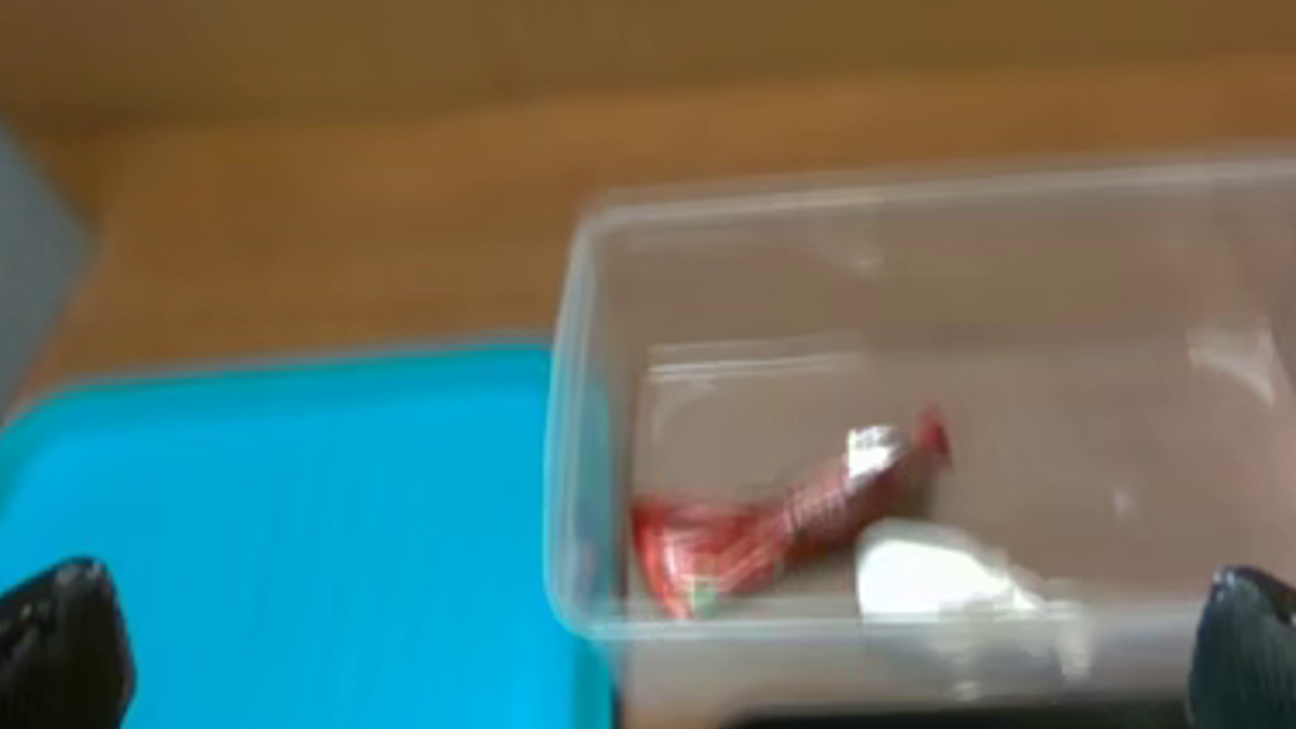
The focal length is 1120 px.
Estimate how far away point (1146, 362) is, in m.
0.501
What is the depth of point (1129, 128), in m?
0.610
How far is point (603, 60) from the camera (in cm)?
67.8
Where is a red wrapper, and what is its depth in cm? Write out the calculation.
Position in the image: (713, 548)
Opposite edges: (641, 566), (929, 473)
Size in the image = √((929 - 641)² + (566 - 473)²) = 303 px
True size ≈ 12.1 cm
Depth = focal length × true size / size in the image = 1120 × 12.1 / 303 = 44.7 cm
